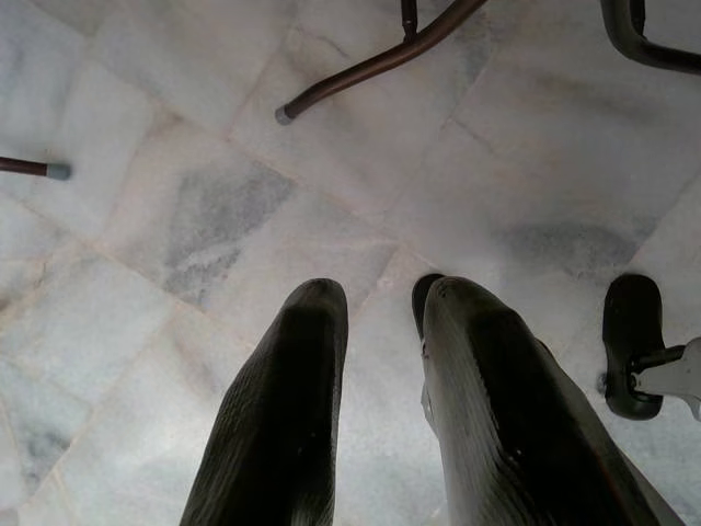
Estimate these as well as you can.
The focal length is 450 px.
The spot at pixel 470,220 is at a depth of 64.8 cm.
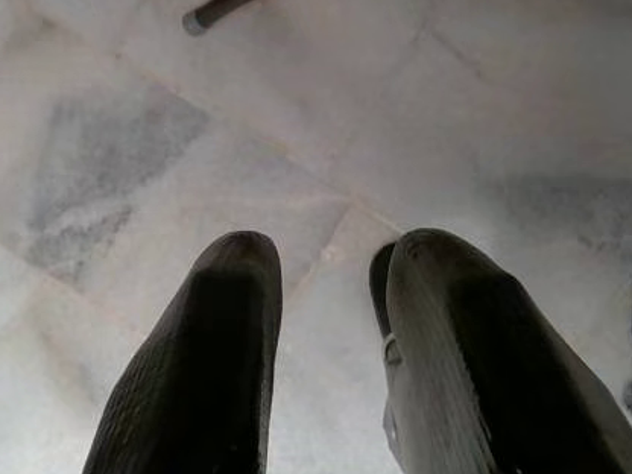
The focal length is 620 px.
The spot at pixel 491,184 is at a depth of 65.3 cm.
